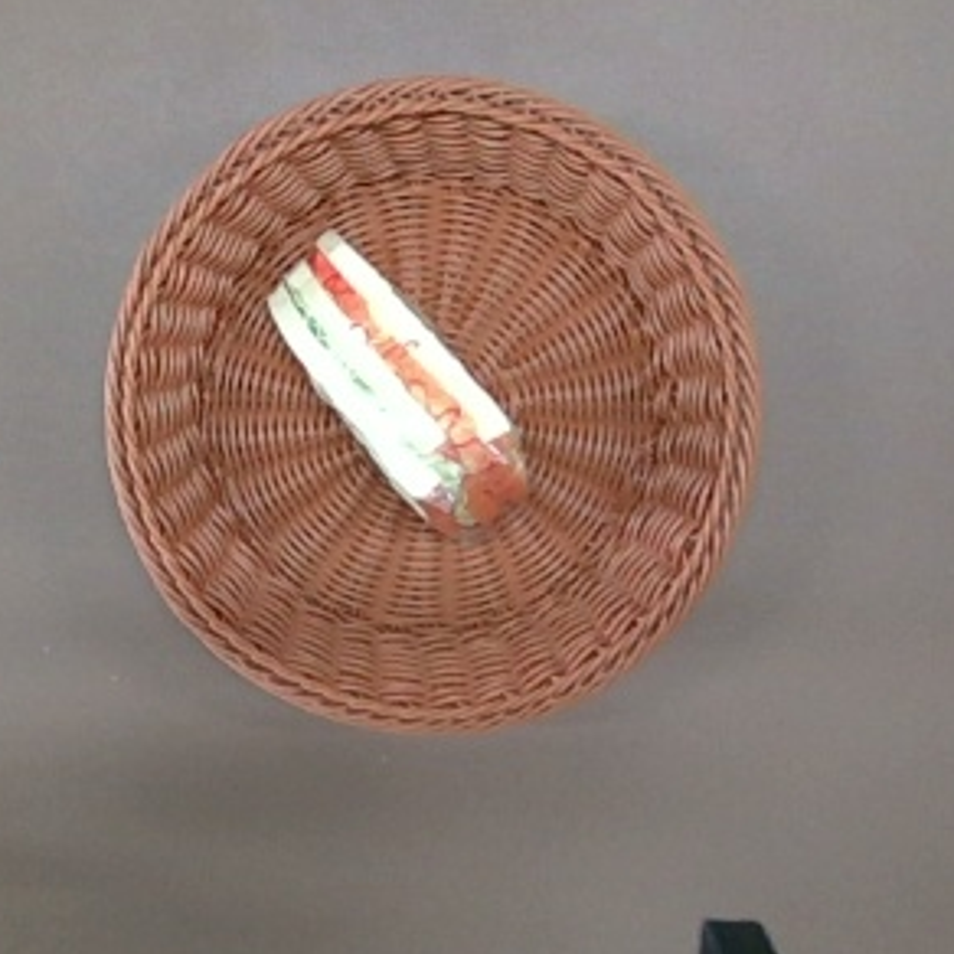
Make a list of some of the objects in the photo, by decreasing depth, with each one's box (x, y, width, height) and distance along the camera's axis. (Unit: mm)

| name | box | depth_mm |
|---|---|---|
| brown wicker basket | [108, 78, 650, 654] | 599 |
| packaged bread | [268, 232, 261, 304] | 499 |

